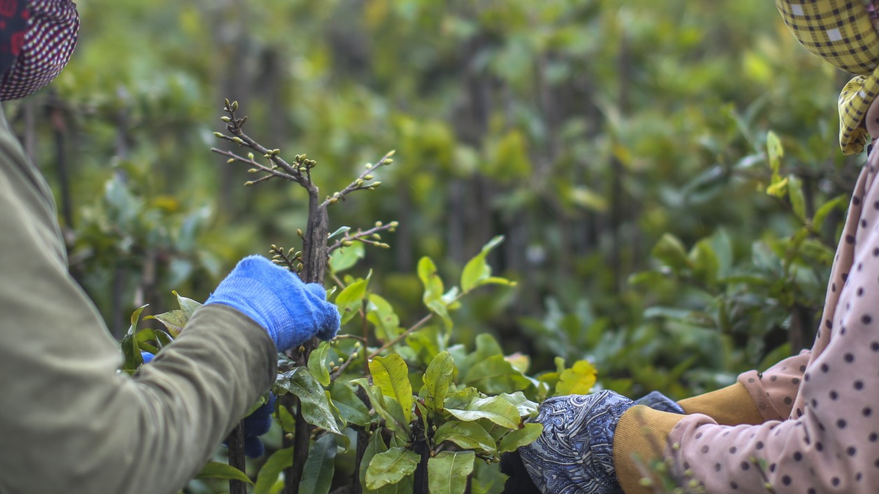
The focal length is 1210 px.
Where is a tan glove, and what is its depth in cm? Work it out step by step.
Location: (659, 425)
Endpoints: (616, 462), (748, 391)
Apparent span = √((748 - 616)² + (462 - 391)²) = 150 px
Actual span ≈ 13.2 cm
Depth = focal length × actual span / apparent span = 1210 × 13.2 / 150 = 106.5 cm
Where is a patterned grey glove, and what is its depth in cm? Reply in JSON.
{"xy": [584, 454], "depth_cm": 109.6}
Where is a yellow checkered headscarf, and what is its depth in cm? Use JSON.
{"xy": [867, 10], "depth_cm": 99.4}
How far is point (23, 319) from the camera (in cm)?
84.1
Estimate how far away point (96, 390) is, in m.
0.858
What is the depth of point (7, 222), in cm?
85.6
